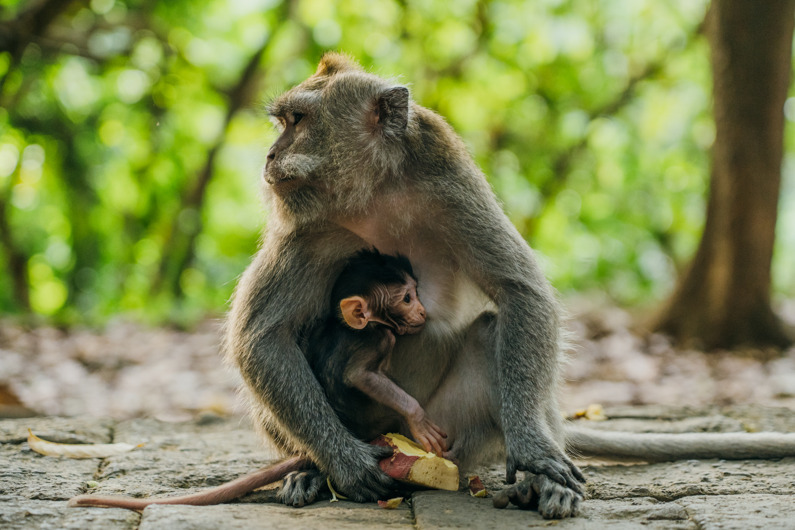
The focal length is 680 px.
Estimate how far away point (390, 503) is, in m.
2.61
